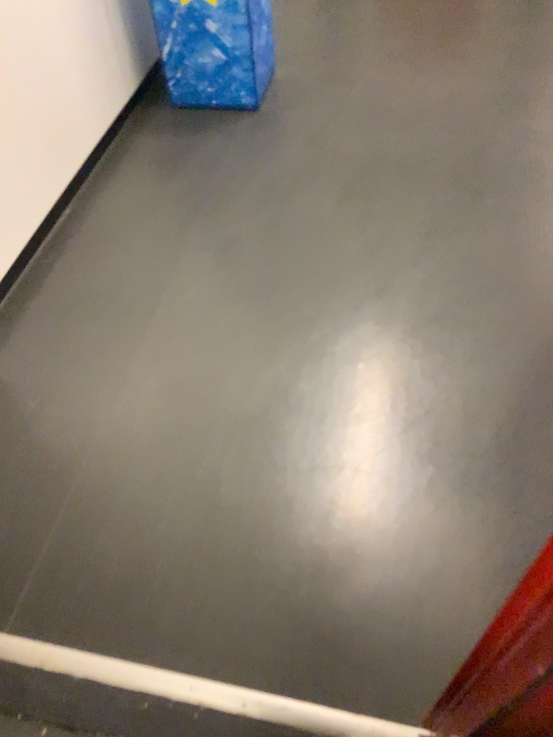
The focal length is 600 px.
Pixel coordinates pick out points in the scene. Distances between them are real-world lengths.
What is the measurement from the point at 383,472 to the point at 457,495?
6.5 inches

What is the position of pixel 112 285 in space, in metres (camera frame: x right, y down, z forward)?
(-0.49, -0.23, 1.81)

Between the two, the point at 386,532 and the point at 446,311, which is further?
the point at 446,311

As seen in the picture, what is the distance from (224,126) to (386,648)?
1947 millimetres

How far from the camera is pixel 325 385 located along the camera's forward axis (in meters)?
1.51

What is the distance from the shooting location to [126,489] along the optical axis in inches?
53.6

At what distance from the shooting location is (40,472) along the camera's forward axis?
1.41 meters

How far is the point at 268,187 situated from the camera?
81.8 inches

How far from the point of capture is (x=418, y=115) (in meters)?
2.32

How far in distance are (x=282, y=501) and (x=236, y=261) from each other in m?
0.81

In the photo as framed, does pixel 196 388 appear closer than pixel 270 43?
Yes

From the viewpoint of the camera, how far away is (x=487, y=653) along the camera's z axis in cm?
62

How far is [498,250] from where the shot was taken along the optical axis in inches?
71.0

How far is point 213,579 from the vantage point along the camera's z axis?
122 cm

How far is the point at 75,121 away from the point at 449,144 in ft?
4.27

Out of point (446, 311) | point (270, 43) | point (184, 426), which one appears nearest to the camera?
point (184, 426)

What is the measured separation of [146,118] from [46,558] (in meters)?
1.82

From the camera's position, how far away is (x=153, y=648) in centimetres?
114

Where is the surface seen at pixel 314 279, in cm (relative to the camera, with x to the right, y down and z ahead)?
(11, -24, 177)

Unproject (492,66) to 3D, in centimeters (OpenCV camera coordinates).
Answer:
(91, -123, 252)

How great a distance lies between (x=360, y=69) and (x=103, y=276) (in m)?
1.51

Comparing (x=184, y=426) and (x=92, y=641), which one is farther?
(x=184, y=426)

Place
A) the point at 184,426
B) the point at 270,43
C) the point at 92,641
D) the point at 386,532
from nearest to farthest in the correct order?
the point at 92,641, the point at 386,532, the point at 184,426, the point at 270,43
